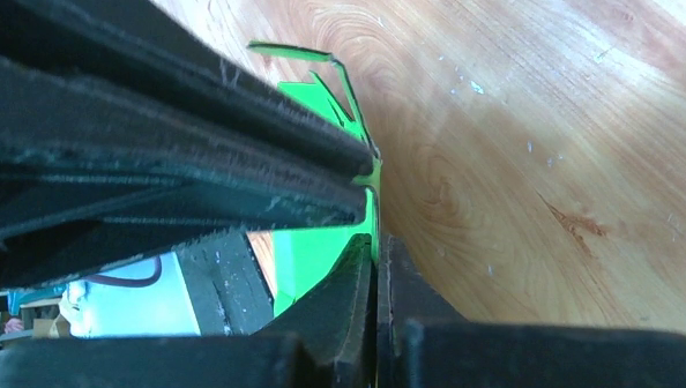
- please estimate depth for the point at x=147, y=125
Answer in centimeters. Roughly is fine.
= 8
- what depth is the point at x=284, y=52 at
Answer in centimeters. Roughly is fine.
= 34
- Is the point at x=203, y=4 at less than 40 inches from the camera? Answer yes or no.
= yes
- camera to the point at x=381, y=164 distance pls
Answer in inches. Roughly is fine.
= 10
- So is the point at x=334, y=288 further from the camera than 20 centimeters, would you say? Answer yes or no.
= no
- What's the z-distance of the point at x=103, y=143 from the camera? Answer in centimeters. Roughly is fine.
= 7
